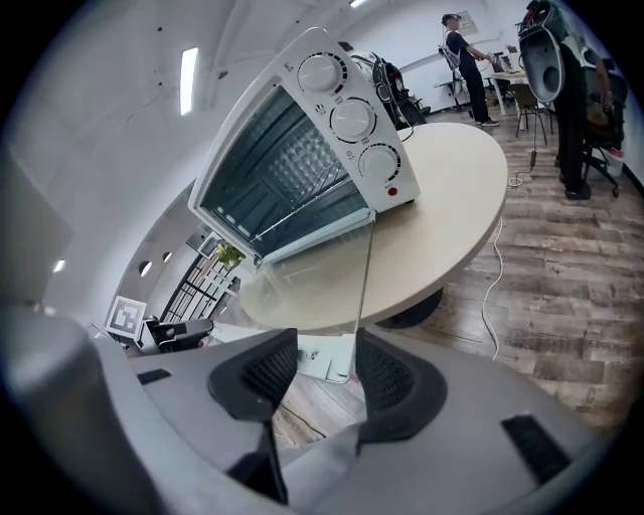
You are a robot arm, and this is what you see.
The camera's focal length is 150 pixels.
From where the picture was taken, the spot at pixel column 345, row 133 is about 15 cm away.
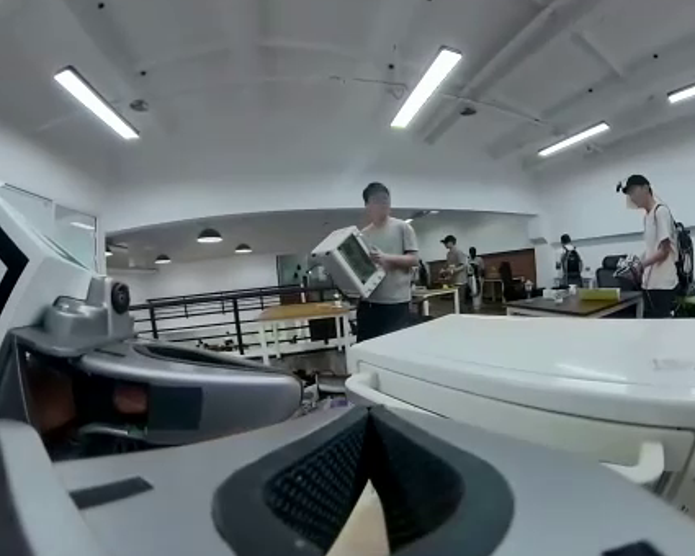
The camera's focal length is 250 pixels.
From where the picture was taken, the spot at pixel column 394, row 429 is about 8 cm away.
